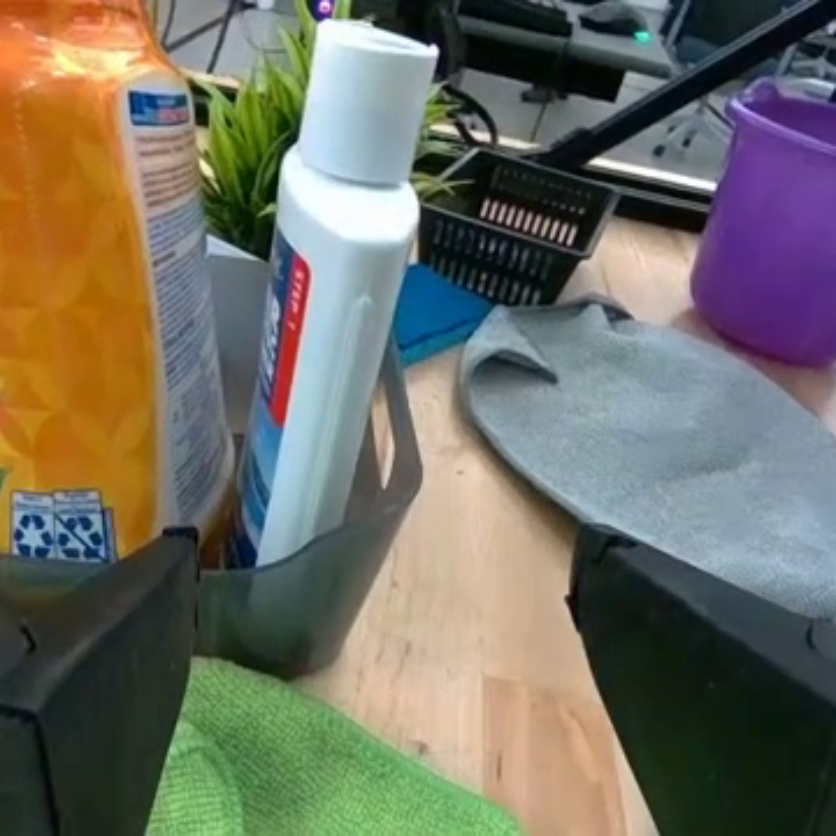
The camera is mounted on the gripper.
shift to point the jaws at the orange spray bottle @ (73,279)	Left by 2.8 in; up by 1.1 in.
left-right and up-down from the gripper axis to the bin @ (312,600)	Left by 0.5 in; down by 2.5 in.
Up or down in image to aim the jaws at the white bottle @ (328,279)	Up.
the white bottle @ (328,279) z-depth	6.4 in.
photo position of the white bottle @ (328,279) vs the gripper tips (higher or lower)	Higher.
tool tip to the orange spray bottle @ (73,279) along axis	3.4 in.
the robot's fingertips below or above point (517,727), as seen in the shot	Above.
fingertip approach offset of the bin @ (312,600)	3.4 in.
